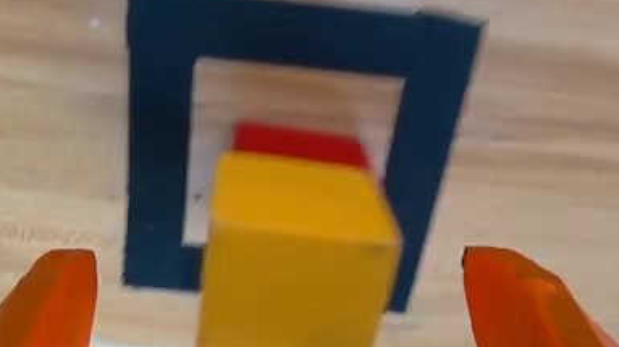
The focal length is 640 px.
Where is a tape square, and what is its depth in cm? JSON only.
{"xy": [157, 142], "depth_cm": 20.1}
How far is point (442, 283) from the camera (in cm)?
22.3
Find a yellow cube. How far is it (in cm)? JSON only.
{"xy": [298, 267], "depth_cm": 12.8}
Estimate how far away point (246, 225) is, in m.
0.126
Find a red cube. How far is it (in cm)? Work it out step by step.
Pixel: (301, 142)
Edges: (232, 134), (365, 153)
Size in pixels = √((365 - 232)² + (153 - 134)²) = 134 px
True size ≈ 4.2 cm
Distance = focal length · true size / size in pixels = 640 · 4.2 / 134 = 20.1 cm
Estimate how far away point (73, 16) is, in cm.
18.3
